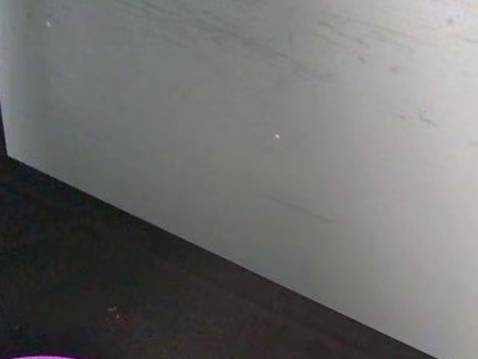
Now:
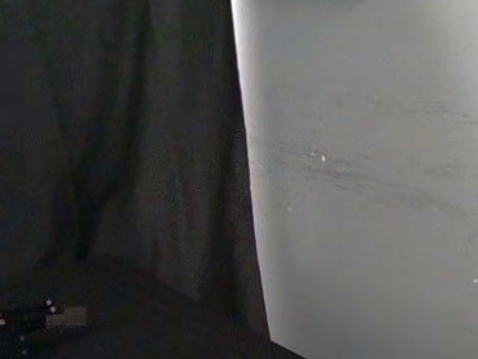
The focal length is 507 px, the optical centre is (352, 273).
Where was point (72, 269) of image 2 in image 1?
out of view
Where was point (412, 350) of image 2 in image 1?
[197, 217]
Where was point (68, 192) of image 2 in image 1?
out of view
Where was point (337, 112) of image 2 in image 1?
out of view
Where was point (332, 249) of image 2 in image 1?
[106, 86]
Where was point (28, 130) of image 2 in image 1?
out of view
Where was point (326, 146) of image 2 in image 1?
out of view
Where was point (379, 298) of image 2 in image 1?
[163, 152]
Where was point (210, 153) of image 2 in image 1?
out of view
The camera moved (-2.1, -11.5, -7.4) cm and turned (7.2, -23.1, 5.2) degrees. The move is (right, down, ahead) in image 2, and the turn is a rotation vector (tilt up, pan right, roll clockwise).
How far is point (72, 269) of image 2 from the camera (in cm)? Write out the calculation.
In image 1: out of view, so can't triangulate
Depth ≈ 84.8 cm
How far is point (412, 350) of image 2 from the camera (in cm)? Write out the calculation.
In image 1: (197, 217)
Lens distortion: small
With the camera's turn undone = (197, 217) rotated by (-7.2, 23.1, -5.2) degrees = (405, 287)
Shift in y = 287 - 350 = -63 px
Pixels from centre = 287 - 273 = 14 px
Depth = (focal length · move down - pixels from centre · move ahead) / shift = (507 · (-11.5) - 14 · (-7.4)) / (-63) = (-5830.5 - (-103.6)) / (-63) = -5726.9 / (-63) = 90.9 cm
